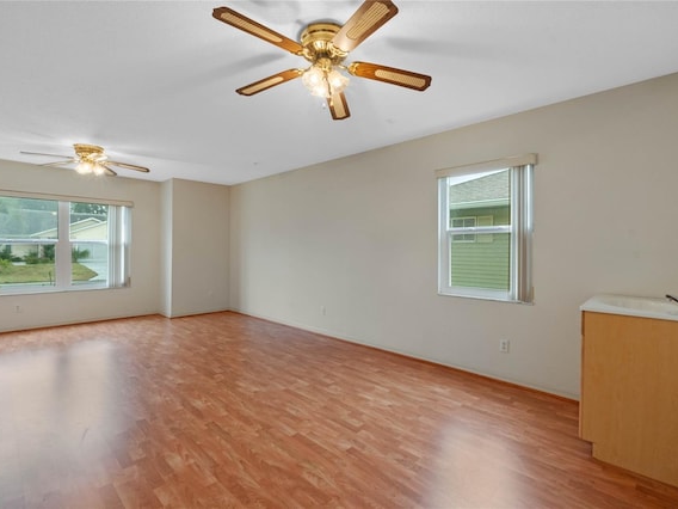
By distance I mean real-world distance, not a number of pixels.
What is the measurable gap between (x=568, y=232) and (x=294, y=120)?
2.76 metres

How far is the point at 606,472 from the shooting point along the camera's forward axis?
197 cm

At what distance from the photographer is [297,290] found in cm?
561

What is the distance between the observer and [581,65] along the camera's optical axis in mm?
2343

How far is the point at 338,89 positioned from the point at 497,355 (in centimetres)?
282

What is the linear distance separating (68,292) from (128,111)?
4.11 metres

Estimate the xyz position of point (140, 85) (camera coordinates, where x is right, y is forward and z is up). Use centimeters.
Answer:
(-156, 271, 133)

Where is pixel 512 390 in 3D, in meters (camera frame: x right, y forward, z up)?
(1.60, 3.10, -1.25)

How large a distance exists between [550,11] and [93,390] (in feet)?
14.7

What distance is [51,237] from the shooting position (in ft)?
18.5

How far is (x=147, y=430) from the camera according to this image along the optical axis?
8.10 ft

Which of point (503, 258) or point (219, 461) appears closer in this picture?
point (219, 461)

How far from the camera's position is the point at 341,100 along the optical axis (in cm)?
235

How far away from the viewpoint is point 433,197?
12.6ft

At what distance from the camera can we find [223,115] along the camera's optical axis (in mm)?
3319

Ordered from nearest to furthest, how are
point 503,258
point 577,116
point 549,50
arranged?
point 549,50 < point 577,116 < point 503,258

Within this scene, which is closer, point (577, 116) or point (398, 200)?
point (577, 116)

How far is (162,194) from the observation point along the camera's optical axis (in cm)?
669

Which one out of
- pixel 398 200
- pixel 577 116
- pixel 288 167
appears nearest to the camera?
pixel 577 116

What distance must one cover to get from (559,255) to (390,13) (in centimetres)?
251

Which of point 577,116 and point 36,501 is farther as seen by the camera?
point 577,116

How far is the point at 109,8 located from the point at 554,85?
304cm

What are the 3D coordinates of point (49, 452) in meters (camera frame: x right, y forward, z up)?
(-1.85, 2.22, -1.27)
